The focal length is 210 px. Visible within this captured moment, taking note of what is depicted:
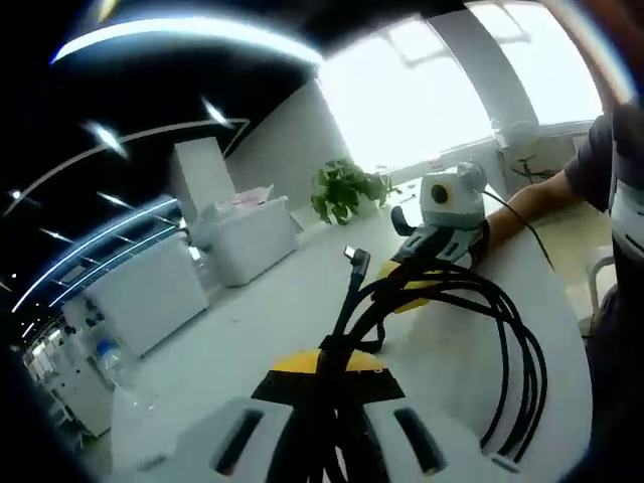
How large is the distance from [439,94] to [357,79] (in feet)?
3.360

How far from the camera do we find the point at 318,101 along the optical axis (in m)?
2.419

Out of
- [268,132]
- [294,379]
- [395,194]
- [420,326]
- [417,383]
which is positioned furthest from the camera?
[268,132]

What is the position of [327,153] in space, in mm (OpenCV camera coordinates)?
(-34, -1251, 2697)

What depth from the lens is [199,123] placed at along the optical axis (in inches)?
87.37

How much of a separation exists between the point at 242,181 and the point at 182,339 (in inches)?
152.22

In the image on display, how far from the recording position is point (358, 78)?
2.043 metres

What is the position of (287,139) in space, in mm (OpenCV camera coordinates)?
(-653, -1624, 2916)

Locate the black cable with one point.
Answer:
(462, 303)

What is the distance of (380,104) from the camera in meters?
2.084

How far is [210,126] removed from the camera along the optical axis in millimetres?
2513

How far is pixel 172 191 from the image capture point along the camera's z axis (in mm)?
2724

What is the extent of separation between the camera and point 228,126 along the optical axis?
2796 mm

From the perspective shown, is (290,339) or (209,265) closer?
(290,339)

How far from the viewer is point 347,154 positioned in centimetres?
257.0

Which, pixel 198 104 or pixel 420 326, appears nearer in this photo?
pixel 420 326

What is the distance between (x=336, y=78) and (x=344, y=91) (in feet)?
0.759

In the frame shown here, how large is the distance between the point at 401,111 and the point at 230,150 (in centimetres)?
324.2

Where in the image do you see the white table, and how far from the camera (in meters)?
[251,331], 0.371 meters
